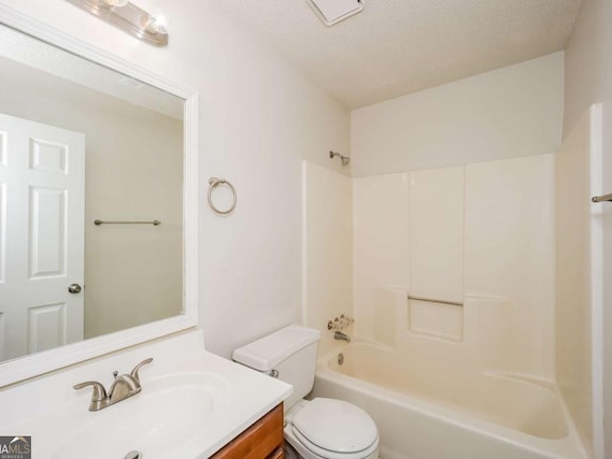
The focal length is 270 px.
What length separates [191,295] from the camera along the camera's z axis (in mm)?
1188

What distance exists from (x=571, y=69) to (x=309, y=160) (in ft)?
5.26

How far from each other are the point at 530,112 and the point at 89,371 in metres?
2.70

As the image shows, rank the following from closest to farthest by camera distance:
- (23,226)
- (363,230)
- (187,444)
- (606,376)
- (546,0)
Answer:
(187,444) → (23,226) → (606,376) → (546,0) → (363,230)

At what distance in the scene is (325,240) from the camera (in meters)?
2.09

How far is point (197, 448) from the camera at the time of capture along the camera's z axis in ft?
2.21

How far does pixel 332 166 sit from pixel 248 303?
1.34 meters

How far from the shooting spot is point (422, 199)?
216 cm

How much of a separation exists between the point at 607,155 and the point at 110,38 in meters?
1.93

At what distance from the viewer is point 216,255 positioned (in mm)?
1306

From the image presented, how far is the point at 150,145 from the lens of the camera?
1.15 meters

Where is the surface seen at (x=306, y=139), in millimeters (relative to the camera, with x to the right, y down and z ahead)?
(1, -646, 1934)

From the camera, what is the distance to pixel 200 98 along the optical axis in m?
1.24

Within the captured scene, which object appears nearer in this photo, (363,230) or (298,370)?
(298,370)

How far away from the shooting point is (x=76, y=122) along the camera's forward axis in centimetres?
96

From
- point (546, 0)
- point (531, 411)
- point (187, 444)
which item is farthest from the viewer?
point (531, 411)

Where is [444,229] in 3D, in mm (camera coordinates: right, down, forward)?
(1068, 0, 2077)

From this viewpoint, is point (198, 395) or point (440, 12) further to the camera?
point (440, 12)

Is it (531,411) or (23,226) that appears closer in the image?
(23,226)

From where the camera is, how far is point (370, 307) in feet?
7.77

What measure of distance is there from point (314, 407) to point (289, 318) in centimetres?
52

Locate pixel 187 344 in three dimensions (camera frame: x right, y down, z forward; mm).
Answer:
(-505, 492, 1160)

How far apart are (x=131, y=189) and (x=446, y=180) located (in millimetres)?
2042
